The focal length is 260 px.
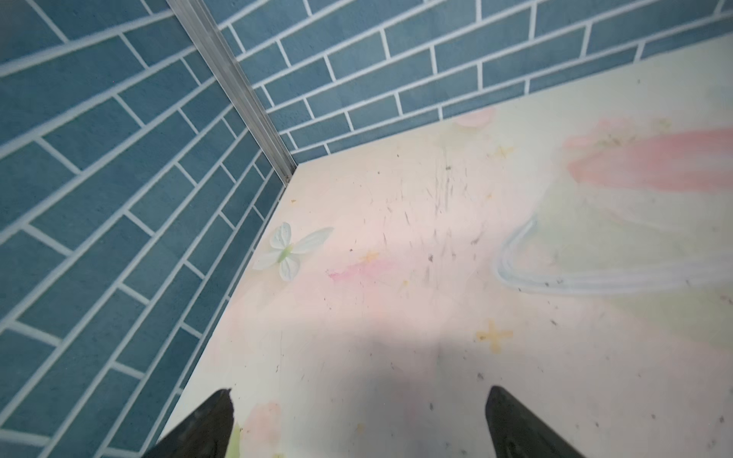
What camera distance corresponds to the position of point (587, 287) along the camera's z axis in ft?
0.59

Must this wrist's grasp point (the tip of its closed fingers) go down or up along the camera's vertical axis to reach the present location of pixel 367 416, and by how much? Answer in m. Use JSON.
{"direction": "down", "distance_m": 0.065}

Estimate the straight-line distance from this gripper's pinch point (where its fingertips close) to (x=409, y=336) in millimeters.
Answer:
121

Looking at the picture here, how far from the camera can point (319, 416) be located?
193 mm

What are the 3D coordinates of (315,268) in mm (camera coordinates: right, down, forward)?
(-53, 31, 300)

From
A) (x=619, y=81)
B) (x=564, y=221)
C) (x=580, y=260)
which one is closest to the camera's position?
(x=580, y=260)

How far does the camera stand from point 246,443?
0.20 meters

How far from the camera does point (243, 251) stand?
1.444 ft

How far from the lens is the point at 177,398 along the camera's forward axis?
1.047 feet

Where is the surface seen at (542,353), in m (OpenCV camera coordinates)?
(0.118, 0.068, 0.165)

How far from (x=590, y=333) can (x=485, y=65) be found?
353mm

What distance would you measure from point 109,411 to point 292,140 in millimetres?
444

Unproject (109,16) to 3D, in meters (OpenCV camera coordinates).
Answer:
(-0.285, -0.239, 0.291)

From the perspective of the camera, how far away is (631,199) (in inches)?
8.21

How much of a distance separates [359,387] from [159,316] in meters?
0.27

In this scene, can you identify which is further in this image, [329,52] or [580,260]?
[329,52]

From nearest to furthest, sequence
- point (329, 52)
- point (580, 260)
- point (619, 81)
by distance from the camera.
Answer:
1. point (580, 260)
2. point (619, 81)
3. point (329, 52)

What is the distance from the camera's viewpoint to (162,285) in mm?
317

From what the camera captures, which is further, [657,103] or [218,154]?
[218,154]

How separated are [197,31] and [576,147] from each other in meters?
0.52

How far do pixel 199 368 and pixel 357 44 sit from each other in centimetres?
44.1

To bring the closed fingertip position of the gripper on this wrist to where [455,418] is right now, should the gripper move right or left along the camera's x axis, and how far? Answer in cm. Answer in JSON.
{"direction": "right", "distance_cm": 6.0}

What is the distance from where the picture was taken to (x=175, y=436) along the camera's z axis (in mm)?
65

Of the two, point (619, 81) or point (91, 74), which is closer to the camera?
point (91, 74)

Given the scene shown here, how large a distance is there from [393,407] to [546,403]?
0.302ft

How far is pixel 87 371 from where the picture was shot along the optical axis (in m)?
0.24

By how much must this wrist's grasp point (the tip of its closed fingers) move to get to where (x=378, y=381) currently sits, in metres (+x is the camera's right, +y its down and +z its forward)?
(0.015, 0.048, 0.099)
